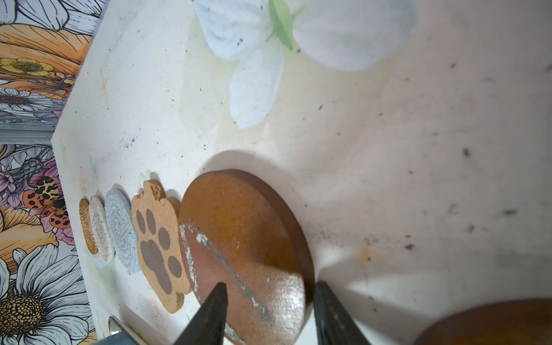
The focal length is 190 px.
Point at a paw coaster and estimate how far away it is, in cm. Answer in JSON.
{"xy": [154, 209], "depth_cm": 18.4}
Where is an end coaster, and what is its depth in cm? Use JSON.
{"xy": [96, 210], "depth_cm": 31.5}
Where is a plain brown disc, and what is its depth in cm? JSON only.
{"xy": [493, 328], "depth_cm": 5.2}
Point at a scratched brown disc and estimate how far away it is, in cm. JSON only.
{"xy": [244, 247], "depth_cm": 10.7}
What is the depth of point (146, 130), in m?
0.183
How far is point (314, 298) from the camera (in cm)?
9.0
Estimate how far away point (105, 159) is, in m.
0.271
